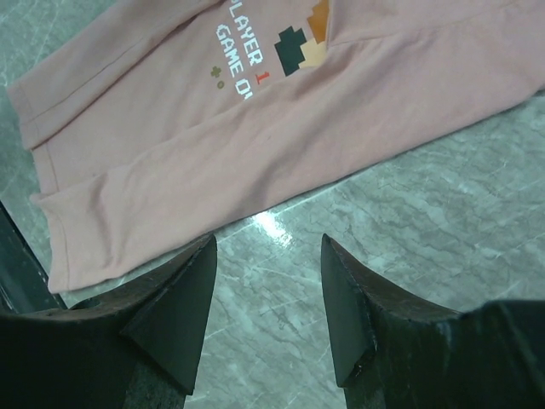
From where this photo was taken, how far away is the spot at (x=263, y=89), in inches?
About 12 in.
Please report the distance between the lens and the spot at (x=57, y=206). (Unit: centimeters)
Roughly 40 cm.
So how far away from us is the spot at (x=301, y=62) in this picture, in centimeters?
Depth: 29 cm.
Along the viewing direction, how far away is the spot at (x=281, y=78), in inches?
Somewhere near 12 in.
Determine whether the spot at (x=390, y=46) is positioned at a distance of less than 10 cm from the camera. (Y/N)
N.
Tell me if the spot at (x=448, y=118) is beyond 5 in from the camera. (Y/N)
Y.
